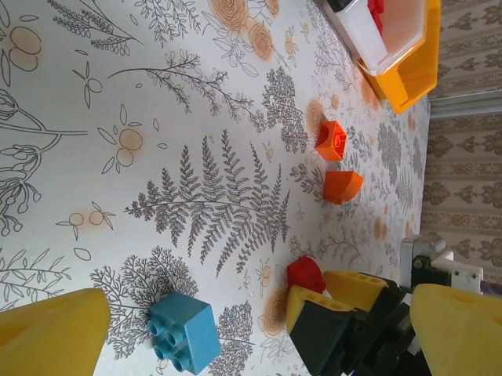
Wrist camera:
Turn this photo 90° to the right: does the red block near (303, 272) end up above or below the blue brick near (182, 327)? below
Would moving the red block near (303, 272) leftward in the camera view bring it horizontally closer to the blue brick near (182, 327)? yes
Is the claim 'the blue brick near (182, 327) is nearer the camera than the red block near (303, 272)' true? yes
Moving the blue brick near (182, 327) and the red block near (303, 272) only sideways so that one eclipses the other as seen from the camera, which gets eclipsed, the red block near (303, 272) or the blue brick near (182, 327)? the red block
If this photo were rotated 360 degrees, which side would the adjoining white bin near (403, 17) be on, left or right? right
